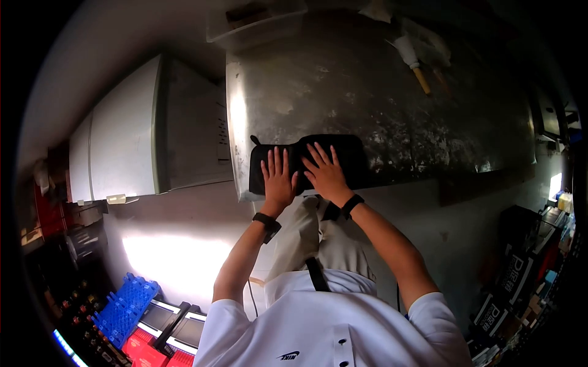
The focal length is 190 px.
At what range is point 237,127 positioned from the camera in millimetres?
540

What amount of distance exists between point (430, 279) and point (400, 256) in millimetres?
79

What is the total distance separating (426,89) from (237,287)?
79.1 cm

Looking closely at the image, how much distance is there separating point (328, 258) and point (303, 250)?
83mm

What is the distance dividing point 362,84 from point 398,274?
20.64 inches

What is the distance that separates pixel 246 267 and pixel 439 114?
749mm

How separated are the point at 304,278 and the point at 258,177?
31.8cm

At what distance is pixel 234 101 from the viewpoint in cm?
53.3

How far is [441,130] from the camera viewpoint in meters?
0.496

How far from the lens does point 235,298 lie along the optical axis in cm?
31.4

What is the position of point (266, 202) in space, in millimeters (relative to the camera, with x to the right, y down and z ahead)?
(-90, 39, 484)

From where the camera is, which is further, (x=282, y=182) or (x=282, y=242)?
(x=282, y=242)

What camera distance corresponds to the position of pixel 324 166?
515 mm

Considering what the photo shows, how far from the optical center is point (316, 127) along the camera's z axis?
523 millimetres

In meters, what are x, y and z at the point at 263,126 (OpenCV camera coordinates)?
(-0.112, -0.184, 0.533)

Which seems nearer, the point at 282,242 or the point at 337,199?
the point at 337,199

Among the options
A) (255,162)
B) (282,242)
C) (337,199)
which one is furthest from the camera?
(282,242)

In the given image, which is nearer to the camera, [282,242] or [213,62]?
[282,242]

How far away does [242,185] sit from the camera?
556 millimetres

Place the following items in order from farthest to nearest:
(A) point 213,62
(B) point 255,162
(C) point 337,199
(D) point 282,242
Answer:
(A) point 213,62 → (D) point 282,242 → (B) point 255,162 → (C) point 337,199

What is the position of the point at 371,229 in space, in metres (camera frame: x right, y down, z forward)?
(0.152, 0.092, 0.383)

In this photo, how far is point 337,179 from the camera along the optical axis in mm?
491

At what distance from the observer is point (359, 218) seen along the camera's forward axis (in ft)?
1.373
